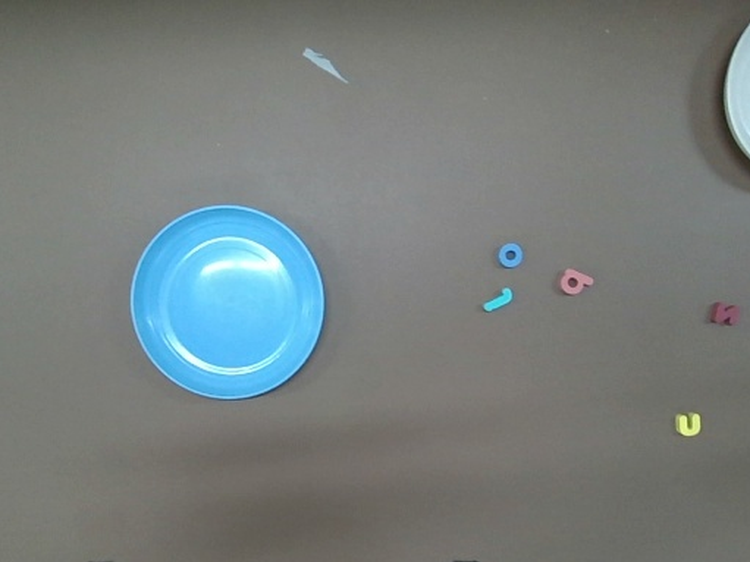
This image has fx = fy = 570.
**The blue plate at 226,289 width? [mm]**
about 197 millimeters

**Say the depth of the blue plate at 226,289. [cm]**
about 60.1 centimeters

